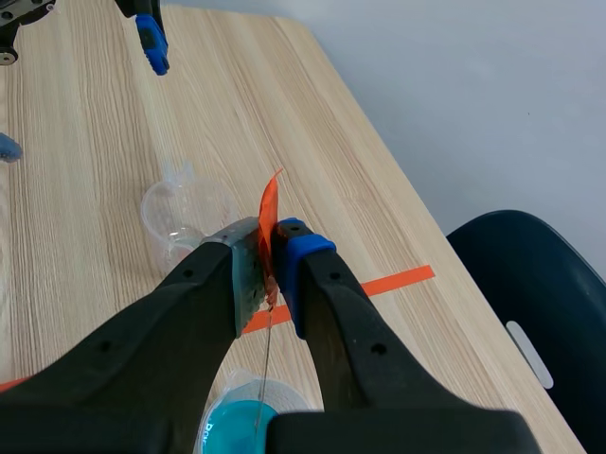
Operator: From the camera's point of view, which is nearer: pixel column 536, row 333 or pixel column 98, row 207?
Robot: Pixel column 98, row 207.
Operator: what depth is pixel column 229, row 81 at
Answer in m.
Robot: 0.649m.
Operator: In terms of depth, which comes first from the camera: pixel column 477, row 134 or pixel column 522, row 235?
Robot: Pixel column 522, row 235.
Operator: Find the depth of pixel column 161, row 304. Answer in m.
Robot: 0.075m.
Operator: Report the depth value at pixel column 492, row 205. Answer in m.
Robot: 1.145m.
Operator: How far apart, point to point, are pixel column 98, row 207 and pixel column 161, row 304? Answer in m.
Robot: 0.428m.
